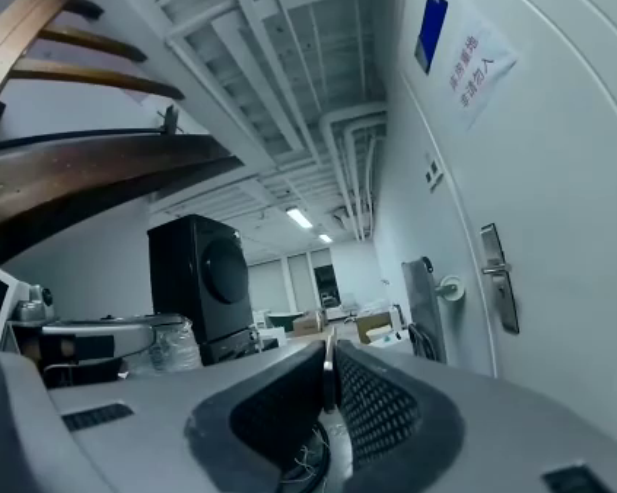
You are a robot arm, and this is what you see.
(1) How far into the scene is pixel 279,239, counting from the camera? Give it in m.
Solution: 4.60 meters
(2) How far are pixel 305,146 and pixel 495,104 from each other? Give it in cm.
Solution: 180 centimeters
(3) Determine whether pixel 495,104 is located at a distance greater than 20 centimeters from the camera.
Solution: yes
